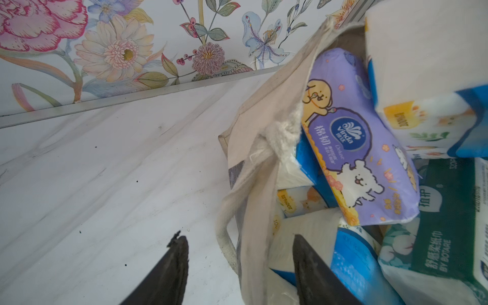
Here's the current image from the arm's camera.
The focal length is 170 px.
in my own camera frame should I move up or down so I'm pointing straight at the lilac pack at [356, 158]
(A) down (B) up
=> (B) up
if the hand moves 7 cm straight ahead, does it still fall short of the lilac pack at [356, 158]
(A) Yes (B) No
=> (B) No
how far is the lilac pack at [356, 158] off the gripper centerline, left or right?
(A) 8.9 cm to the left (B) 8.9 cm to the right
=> (B) 8.9 cm to the right
